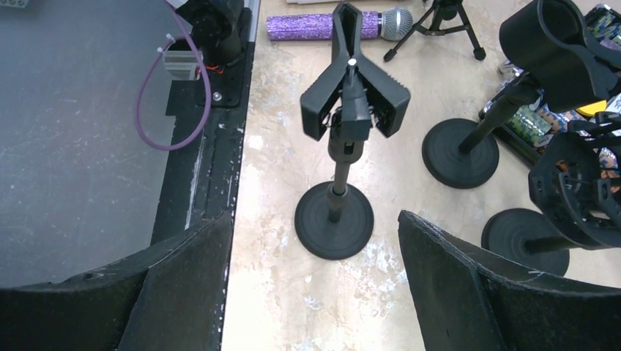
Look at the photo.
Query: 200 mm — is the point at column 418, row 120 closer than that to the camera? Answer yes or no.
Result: No.
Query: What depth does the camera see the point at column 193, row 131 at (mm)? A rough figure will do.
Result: 470
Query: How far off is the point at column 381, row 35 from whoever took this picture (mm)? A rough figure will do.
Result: 526
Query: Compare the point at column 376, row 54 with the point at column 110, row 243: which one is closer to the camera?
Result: point at column 110, row 243
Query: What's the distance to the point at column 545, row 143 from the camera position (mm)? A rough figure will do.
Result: 446
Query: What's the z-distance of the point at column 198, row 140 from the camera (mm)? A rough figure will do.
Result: 487
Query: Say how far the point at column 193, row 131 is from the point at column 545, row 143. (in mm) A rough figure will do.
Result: 508
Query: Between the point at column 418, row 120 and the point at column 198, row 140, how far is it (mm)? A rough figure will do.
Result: 343
